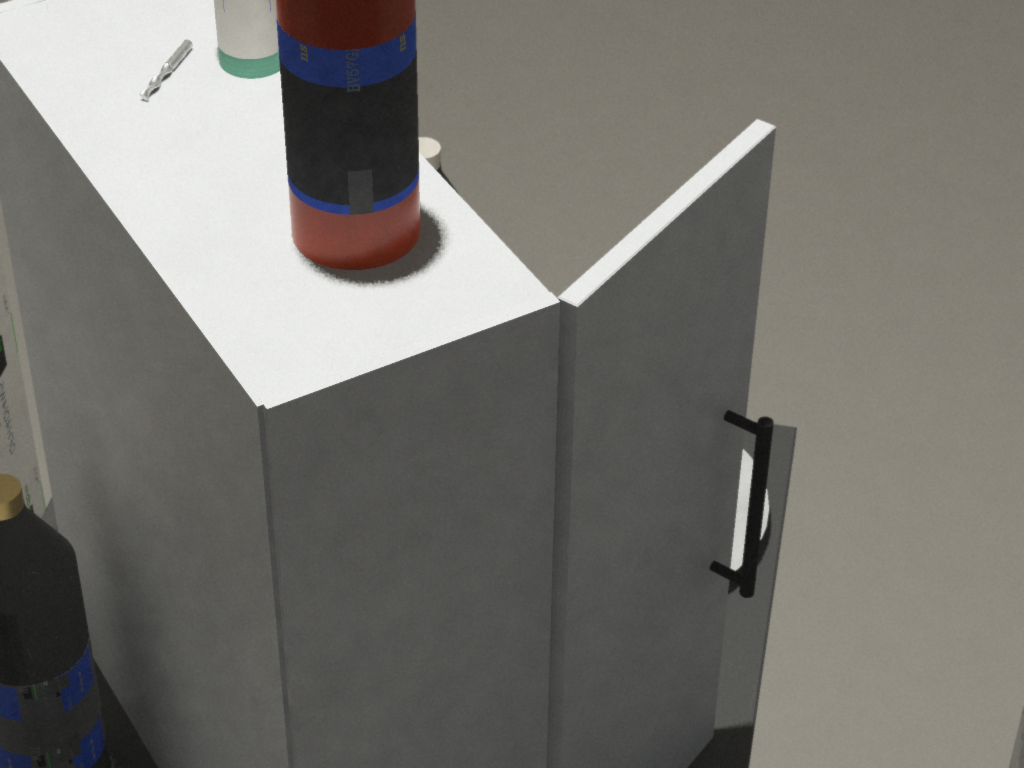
Say which is nearer to the lens: the spot at column 459, row 571 or the spot at column 869, row 68. -> The spot at column 459, row 571
Is it the spot at column 729, row 633 or the spot at column 195, row 740 that's closer to the camera? -> The spot at column 195, row 740
Depth reading at the spot at column 151, row 664? Measure in m. -> ~1.69 m
